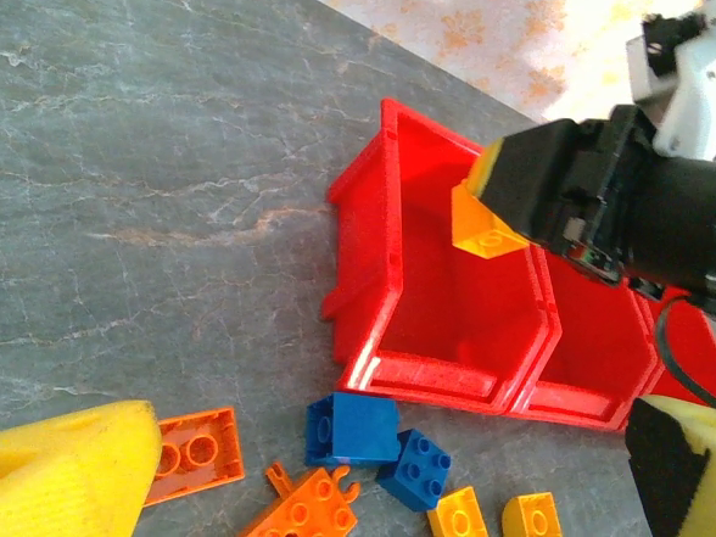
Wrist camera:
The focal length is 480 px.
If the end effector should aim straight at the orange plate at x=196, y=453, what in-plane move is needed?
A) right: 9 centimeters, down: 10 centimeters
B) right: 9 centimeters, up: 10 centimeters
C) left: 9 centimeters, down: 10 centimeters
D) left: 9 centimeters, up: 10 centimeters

C

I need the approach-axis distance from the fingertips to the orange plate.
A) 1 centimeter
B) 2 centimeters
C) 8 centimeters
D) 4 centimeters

C

